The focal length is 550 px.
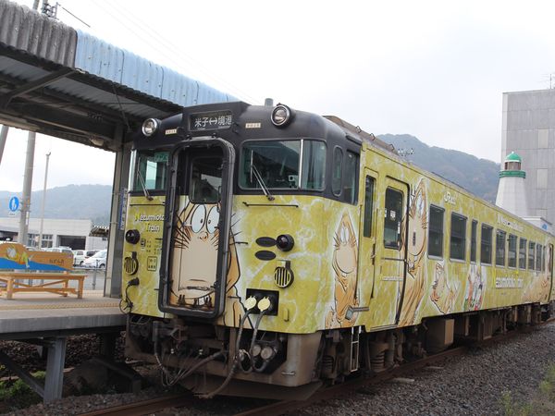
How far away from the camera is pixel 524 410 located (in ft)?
21.5

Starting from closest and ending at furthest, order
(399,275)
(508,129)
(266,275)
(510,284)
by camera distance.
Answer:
(266,275) → (399,275) → (510,284) → (508,129)

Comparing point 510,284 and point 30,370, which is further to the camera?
point 510,284

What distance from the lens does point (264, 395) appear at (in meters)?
5.72

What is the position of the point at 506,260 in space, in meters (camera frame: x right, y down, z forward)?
(5.25, 1.20, 12.54)

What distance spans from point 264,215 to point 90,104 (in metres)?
4.45

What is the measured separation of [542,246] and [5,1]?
15.5m

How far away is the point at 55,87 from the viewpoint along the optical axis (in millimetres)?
8156

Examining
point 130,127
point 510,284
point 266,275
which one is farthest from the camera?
point 510,284

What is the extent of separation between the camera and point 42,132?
9.54m

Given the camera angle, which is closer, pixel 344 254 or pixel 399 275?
pixel 344 254

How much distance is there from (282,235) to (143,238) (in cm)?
195

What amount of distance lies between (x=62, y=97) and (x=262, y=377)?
543 centimetres

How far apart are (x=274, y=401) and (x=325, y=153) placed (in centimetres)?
300

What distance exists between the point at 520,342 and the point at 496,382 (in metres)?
5.60

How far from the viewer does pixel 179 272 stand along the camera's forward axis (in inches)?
237

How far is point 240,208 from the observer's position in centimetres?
577

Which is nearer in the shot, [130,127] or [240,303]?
[240,303]

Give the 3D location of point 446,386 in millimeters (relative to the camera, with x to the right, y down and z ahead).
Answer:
(2449, 2597, 7934)

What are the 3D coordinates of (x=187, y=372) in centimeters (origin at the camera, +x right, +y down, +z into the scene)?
(-95, 172, 573)

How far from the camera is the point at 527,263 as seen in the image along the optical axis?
1468 cm

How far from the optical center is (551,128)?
163 feet

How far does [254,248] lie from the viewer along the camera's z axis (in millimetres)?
5621
